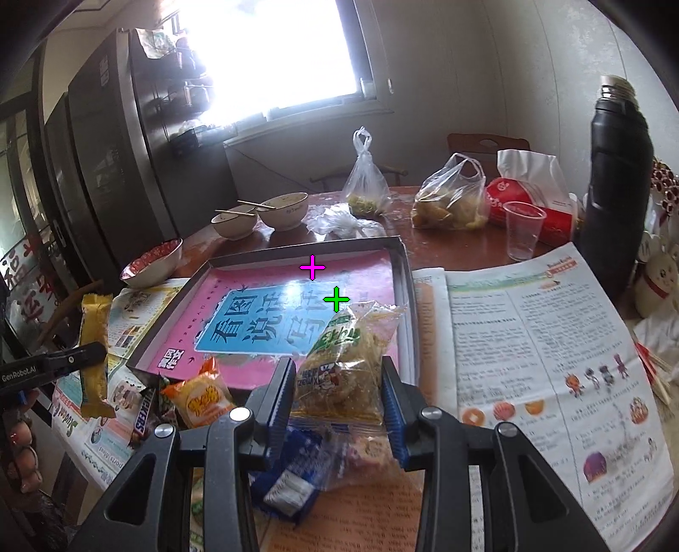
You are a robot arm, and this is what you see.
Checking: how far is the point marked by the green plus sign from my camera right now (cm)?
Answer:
About 29.3 centimeters.
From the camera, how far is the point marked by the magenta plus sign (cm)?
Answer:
About 35.7 centimeters.
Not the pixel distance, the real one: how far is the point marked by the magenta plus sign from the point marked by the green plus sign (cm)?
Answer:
About 8.4 centimeters.
